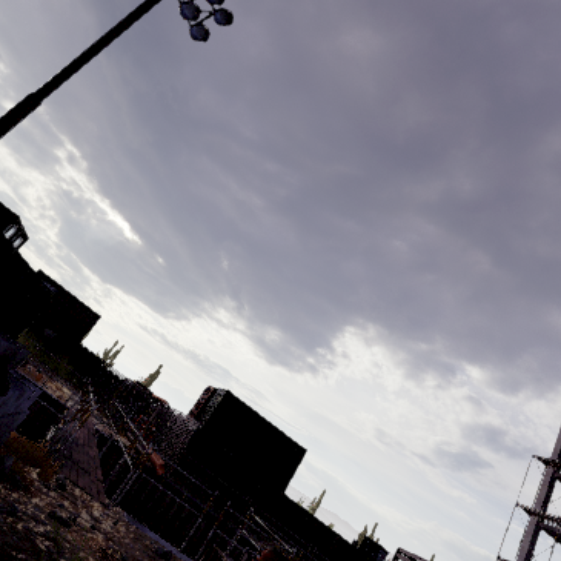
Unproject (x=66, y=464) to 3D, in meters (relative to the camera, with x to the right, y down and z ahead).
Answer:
(-4.77, 3.94, 11.54)

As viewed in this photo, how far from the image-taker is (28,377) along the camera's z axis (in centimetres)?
2263

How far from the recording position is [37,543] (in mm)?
6229

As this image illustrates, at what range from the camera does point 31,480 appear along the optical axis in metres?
8.54

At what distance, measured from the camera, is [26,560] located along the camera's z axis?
19.1 ft

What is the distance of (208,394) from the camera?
109 feet

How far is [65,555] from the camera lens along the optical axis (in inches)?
254

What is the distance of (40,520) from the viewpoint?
271 inches

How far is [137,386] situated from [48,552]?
2870 cm

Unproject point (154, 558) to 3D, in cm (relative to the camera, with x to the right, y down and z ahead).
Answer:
(-232, 493, 973)

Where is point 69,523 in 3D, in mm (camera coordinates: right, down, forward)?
(-2998, 3332, 7471)

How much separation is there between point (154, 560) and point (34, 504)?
305 centimetres

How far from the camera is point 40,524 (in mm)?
6731

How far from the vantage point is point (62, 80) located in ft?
36.4
